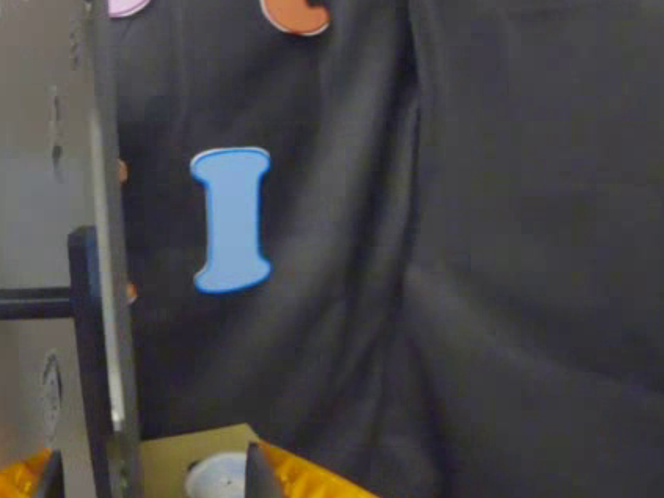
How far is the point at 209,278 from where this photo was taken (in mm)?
963

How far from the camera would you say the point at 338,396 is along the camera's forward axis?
1.162 meters

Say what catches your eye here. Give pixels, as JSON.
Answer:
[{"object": "long black bar handle", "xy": [88, 391]}]

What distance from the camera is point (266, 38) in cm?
94.6

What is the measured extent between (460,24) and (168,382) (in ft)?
3.418

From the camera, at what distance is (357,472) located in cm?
126.2

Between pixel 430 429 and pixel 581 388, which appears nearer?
pixel 581 388

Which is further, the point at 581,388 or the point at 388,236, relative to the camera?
the point at 388,236

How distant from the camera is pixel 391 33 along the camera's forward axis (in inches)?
41.82

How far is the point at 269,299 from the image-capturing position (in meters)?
1.032

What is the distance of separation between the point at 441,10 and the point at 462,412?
96.0 cm

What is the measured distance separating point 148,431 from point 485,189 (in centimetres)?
87.9

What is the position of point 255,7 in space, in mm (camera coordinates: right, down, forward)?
(-117, -554, 923)

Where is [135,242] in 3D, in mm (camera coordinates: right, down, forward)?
(-353, -14, 881)

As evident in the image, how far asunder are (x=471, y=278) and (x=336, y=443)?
1.852 feet

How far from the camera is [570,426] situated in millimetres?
826

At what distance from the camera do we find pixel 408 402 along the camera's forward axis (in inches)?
46.50
